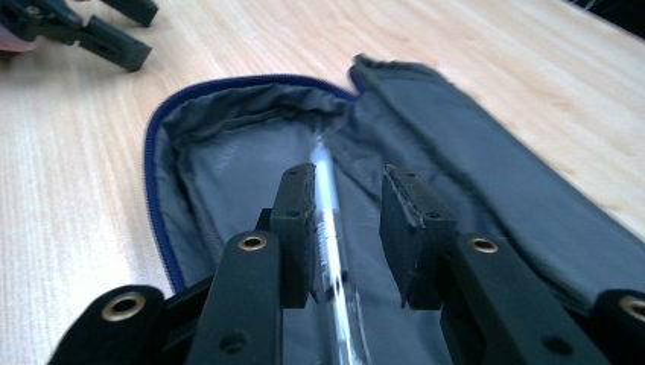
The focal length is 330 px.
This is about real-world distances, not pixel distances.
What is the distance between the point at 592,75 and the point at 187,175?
13.89 inches

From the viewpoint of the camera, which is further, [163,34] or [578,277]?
[163,34]

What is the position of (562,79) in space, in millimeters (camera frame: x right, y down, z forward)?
(212, -91, 290)

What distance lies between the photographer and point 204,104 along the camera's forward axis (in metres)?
0.19

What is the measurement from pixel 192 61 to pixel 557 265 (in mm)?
272

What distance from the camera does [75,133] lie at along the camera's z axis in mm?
209

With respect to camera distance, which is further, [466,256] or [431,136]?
[431,136]

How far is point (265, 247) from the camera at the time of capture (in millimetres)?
69

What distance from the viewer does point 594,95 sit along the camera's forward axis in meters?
0.28

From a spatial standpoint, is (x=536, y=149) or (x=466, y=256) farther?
(x=536, y=149)

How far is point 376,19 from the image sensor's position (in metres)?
0.33

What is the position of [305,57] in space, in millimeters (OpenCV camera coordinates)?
(-14, -105, 278)

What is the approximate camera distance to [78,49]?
0.852 feet

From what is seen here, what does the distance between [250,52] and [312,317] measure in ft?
0.73

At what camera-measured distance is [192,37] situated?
0.928 feet

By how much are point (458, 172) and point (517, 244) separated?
0.04m

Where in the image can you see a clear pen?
[327,221]

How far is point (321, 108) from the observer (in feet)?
0.70
